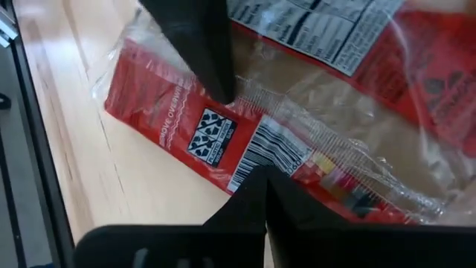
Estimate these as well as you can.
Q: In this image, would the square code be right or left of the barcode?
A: left
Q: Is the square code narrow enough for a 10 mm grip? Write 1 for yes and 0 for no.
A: 0
